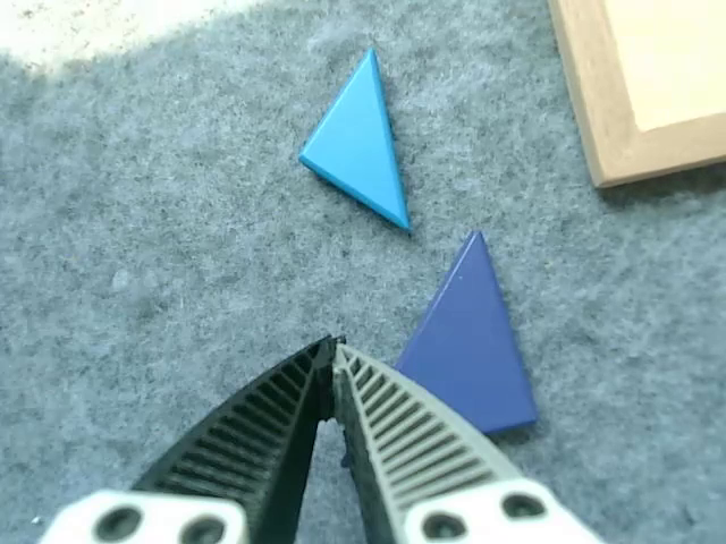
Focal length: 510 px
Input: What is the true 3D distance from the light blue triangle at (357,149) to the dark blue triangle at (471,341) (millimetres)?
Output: Around 55 mm.
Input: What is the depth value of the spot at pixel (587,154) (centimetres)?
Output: Around 12.3 cm.
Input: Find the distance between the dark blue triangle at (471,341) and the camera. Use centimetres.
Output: Around 11.9 cm.
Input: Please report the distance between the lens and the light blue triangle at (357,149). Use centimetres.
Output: Around 12.8 cm.
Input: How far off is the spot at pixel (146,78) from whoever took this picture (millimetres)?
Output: Around 152 mm.
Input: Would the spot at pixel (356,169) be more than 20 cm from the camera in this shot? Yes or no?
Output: No.
